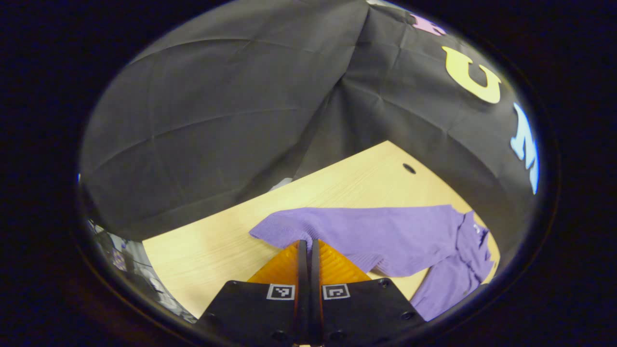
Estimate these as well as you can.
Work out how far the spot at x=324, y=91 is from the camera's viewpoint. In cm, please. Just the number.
73.7
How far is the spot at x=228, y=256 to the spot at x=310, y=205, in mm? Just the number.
152
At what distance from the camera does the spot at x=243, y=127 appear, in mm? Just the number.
620
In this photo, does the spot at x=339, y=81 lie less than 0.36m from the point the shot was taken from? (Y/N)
N
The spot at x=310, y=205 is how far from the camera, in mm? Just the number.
245
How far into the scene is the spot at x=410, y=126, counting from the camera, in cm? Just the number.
55.6
